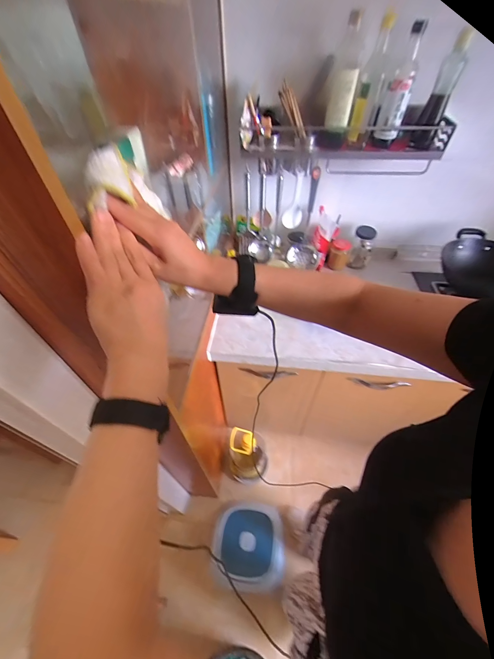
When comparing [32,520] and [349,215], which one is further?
[32,520]

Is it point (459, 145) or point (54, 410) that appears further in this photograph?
point (459, 145)

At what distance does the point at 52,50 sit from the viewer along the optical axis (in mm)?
666

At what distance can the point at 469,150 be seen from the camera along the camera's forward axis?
2.864 feet

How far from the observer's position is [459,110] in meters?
0.757

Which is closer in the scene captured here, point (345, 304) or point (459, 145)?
point (345, 304)

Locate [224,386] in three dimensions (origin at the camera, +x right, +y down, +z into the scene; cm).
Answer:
(-10.1, 26.1, 120.7)

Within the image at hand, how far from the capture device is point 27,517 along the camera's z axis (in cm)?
117.2

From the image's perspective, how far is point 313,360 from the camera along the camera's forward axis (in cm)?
80.5

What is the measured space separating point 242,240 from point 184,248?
31.72 inches

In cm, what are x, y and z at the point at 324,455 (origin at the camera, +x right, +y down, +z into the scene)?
(39.0, 63.3, 132.2)

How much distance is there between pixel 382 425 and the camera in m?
1.314

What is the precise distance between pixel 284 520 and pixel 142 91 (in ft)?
5.195

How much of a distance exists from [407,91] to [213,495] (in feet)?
5.243

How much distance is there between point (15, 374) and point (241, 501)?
115.4cm

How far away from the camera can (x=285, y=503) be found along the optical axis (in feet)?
3.863

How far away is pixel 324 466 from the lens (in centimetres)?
130.3

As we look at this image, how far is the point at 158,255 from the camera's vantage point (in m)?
0.316

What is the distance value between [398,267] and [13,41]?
1379 millimetres

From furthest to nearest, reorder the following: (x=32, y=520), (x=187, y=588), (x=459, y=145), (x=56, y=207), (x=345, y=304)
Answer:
(x=32, y=520), (x=187, y=588), (x=459, y=145), (x=345, y=304), (x=56, y=207)

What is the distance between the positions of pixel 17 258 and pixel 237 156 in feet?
2.574

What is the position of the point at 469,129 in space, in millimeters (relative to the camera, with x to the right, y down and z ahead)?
(677, -607, 803)

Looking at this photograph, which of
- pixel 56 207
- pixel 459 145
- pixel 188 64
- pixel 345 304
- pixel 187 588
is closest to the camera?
pixel 56 207
